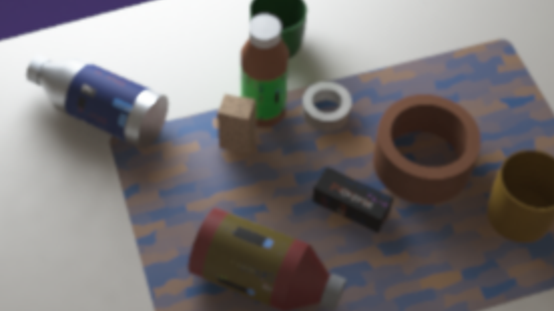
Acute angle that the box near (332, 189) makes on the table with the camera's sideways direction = 29°
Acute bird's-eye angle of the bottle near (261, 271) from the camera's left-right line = 23°
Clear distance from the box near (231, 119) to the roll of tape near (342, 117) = 55mm
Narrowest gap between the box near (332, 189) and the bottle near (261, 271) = 63mm
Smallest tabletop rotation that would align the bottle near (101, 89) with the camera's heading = 65°
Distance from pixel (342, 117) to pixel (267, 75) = 104mm
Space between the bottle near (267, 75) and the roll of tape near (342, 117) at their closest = 17mm
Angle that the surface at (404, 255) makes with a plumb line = 90°
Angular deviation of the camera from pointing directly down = 34°
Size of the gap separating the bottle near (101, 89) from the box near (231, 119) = 59mm
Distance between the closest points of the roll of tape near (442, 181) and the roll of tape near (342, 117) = 39mm
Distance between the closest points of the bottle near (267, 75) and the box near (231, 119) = 10mm
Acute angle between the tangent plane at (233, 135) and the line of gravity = 0°
